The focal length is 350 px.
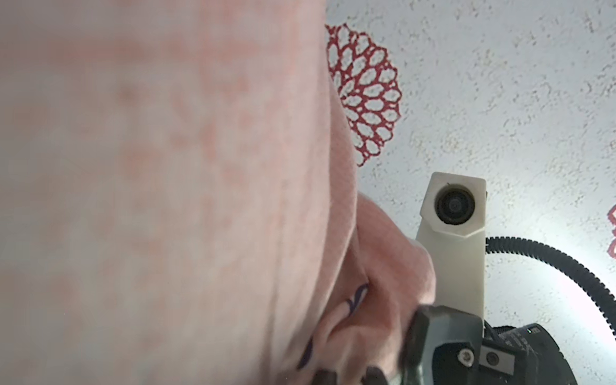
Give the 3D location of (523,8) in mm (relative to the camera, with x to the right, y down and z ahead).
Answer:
(249, -200, 366)

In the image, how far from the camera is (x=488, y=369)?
0.539ft

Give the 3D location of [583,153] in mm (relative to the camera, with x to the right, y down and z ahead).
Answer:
(364, -48, 410)

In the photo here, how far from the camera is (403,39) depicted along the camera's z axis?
405 millimetres

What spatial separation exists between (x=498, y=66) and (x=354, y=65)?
177 mm

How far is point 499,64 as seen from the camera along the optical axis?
0.393 m

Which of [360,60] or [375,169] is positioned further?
[375,169]

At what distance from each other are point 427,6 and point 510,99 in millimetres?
149

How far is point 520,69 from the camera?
0.390 meters

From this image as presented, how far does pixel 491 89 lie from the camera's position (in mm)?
405

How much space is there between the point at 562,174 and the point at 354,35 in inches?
12.77

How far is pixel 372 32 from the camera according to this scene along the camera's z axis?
1.342 feet

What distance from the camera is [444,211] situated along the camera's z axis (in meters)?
0.196

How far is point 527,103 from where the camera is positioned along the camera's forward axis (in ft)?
1.321

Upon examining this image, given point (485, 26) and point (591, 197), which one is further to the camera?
point (591, 197)

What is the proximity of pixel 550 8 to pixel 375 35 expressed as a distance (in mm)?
205

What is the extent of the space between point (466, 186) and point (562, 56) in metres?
0.321

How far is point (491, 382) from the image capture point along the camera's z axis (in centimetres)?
15.6

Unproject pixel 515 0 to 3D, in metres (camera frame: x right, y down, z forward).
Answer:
(0.238, -0.207, 0.365)

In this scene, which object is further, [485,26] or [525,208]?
[525,208]

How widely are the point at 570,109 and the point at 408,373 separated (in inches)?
17.40
